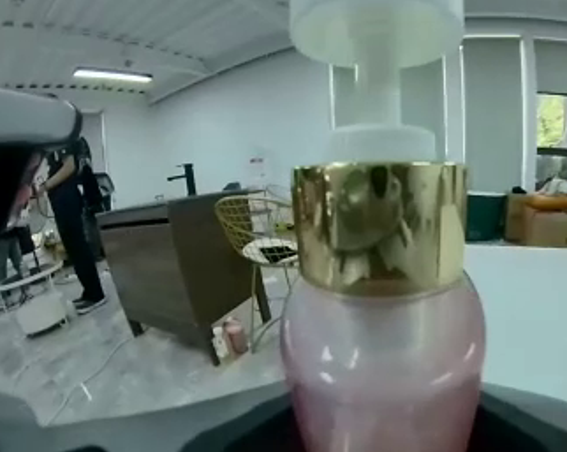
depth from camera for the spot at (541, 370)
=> 27.8 centimeters
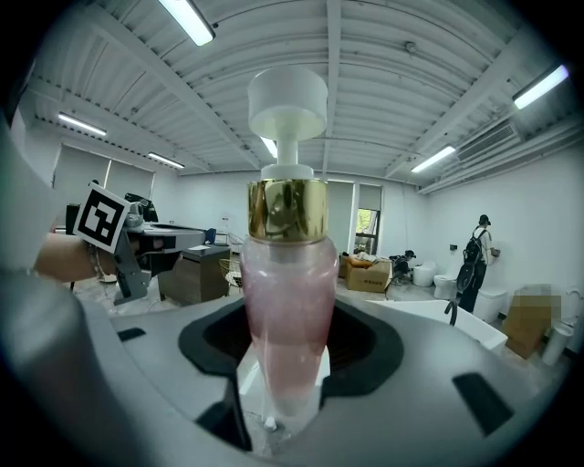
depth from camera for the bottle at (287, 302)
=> 7.3 centimeters
